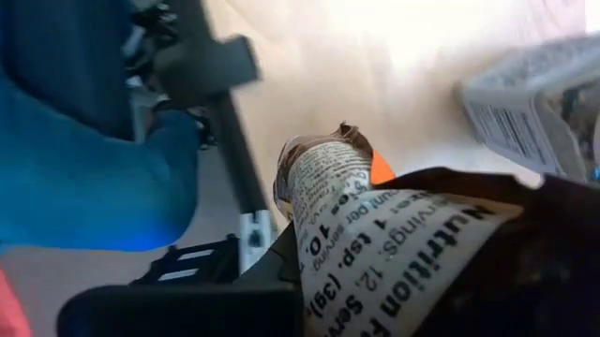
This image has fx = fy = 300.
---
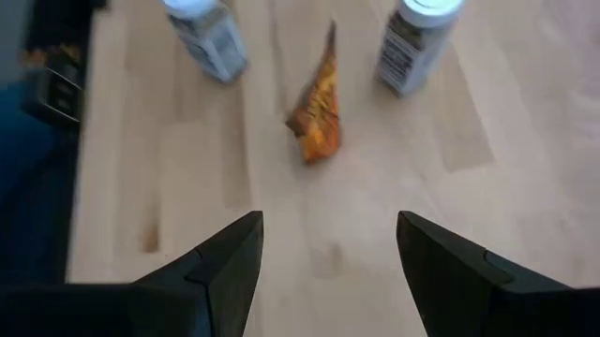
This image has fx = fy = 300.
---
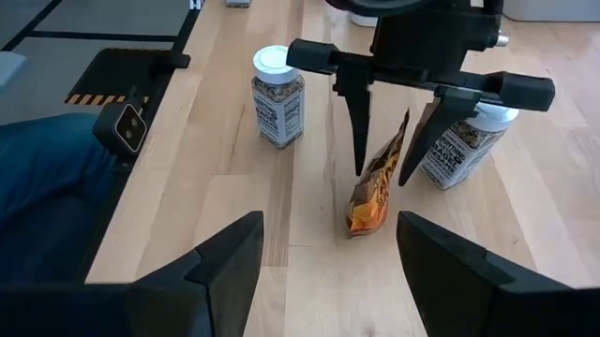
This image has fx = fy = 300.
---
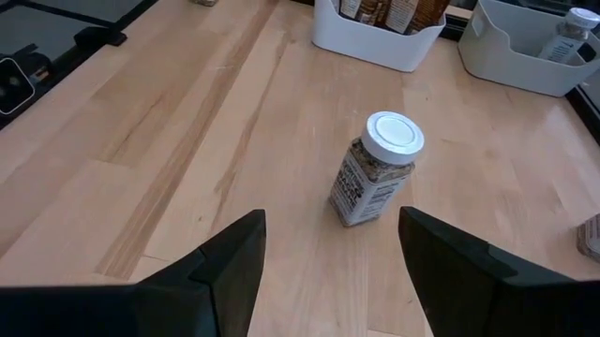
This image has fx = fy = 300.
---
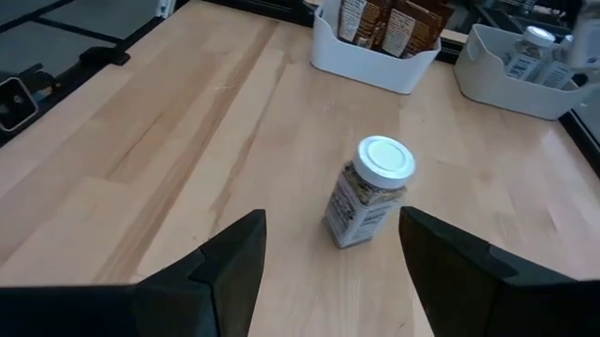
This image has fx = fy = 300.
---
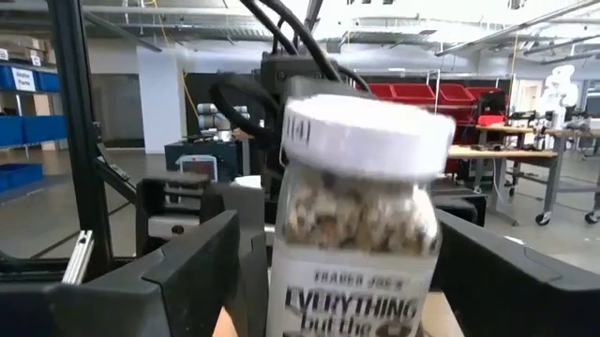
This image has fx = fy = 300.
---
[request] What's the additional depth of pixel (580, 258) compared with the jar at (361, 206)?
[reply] Roughly 229.4 cm.
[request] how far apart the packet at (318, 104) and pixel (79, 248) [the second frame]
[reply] Roughly 27.3 cm.
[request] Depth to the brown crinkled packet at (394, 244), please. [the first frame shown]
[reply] Roughly 5.3 cm.
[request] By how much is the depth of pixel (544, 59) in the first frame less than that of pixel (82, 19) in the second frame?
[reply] 27.1 cm.
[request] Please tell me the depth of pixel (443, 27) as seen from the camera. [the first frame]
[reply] Roughly 15.6 cm.
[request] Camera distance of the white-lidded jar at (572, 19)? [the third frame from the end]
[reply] Roughly 46.6 cm.
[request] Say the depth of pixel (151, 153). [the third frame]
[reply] Roughly 35.7 cm.
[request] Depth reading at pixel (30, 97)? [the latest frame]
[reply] Roughly 336.4 cm.
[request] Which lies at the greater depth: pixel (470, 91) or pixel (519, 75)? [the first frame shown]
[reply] Pixel (470, 91).
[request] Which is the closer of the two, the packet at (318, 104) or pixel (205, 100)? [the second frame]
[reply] The packet at (318, 104).
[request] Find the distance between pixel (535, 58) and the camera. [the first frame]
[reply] Roughly 12.4 cm.
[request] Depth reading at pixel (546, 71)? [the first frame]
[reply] Roughly 10.5 cm.
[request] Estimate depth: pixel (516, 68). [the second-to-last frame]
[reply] Roughly 49.5 cm.
